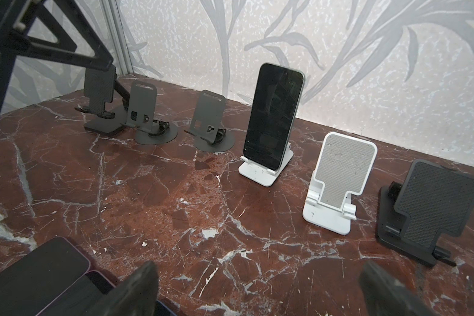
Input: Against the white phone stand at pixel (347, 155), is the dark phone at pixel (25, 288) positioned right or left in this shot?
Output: left
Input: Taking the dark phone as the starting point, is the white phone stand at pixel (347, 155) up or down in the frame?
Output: up
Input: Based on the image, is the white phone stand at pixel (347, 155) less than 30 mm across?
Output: No
